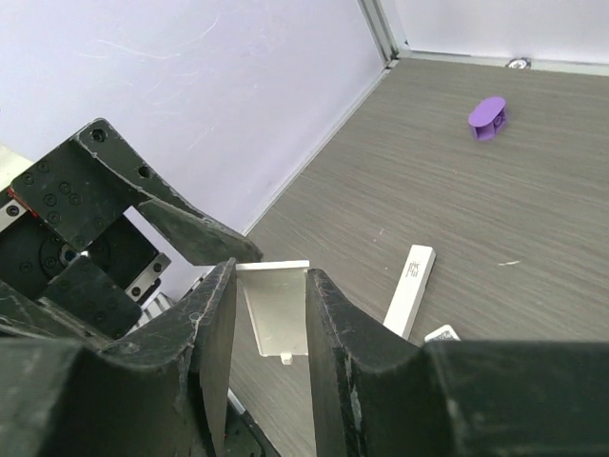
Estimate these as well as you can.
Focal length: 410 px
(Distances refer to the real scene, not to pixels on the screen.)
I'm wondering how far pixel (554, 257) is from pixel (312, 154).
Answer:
48.1 centimetres.
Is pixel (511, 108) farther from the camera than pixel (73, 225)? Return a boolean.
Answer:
True
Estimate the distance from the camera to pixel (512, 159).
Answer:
61.5 centimetres.
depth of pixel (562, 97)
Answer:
63.5 centimetres.
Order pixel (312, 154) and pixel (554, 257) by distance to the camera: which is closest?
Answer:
Pixel (554, 257).
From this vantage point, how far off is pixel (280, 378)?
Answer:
59.1 centimetres.
